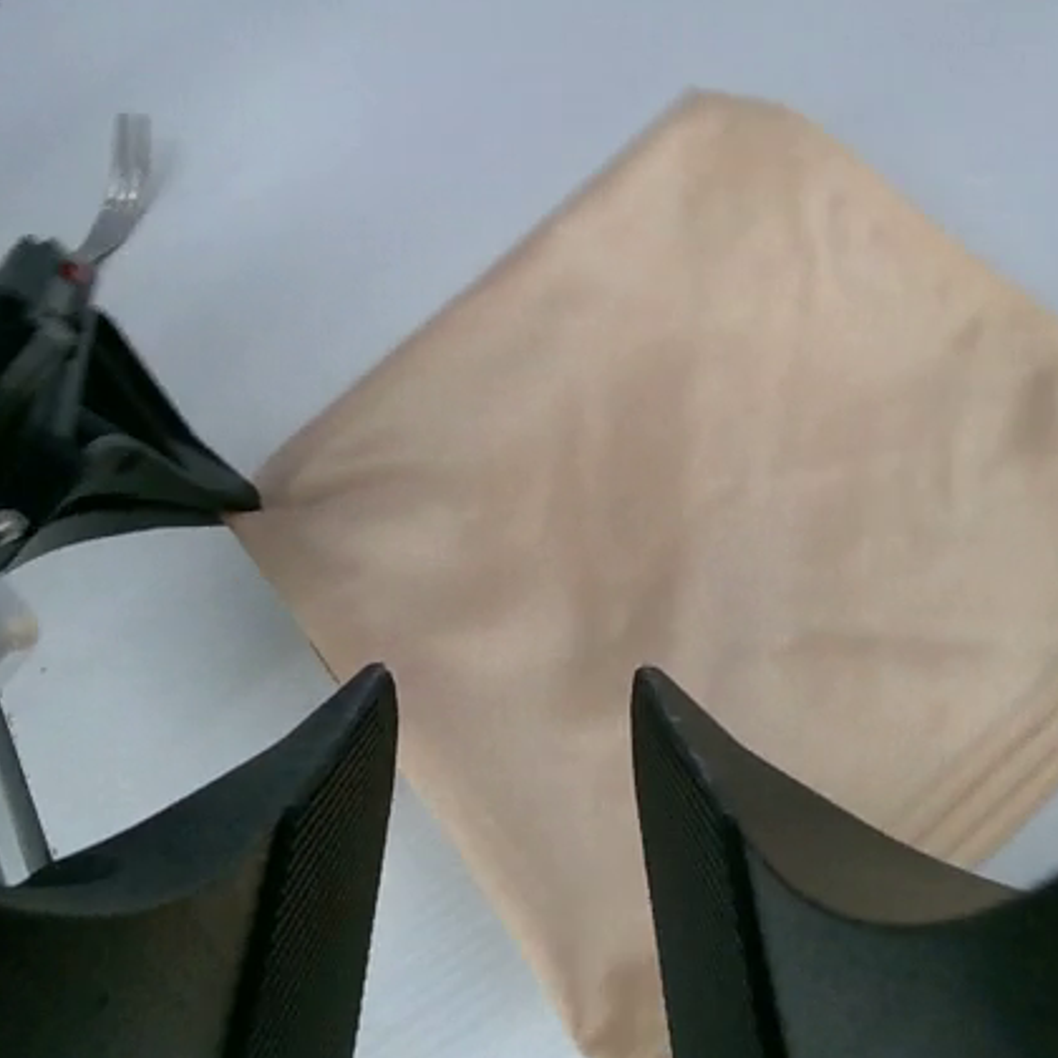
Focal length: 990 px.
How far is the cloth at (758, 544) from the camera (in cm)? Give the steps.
True size ~ 25.6 cm
Endpoints: (444, 819), (1033, 304)
Size in the image = sqrt((1033 - 444)**2 + (819 - 304)**2) = 782 px
Depth = focal length * true size / size in the image = 990 * 25.6 / 782 = 32.4 cm
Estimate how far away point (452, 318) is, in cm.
39.0
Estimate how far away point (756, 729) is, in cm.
29.0
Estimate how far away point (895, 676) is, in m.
0.285
